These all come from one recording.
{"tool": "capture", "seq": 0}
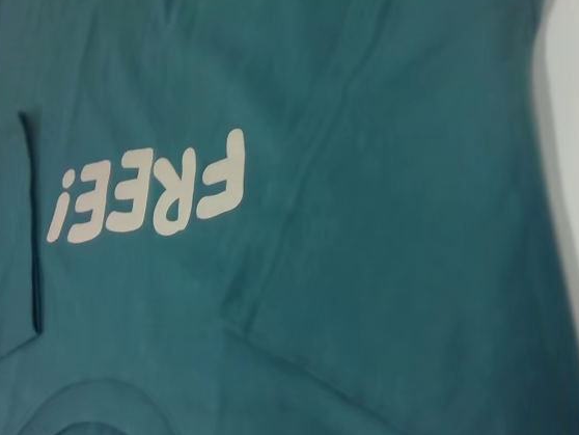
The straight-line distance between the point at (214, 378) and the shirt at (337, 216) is 10.1 cm.
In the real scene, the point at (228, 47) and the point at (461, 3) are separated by 14.3 cm, point to point.
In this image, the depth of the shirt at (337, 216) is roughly 29.0 cm.
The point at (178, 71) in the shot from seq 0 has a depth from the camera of 39.3 cm.
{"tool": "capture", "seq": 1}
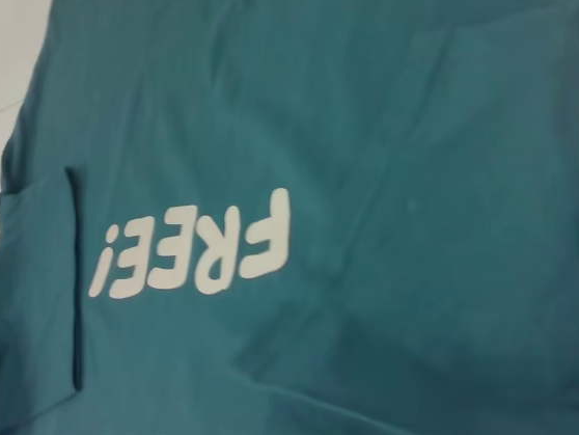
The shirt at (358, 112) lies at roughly 32.6 cm from the camera.
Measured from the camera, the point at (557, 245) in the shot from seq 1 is 24.0 cm away.
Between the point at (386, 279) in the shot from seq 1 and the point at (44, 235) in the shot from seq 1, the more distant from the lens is the point at (44, 235) in the shot from seq 1.
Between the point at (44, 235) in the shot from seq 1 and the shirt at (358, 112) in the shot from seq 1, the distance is 29.2 cm.
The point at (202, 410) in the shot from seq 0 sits 30.9 cm from the camera.
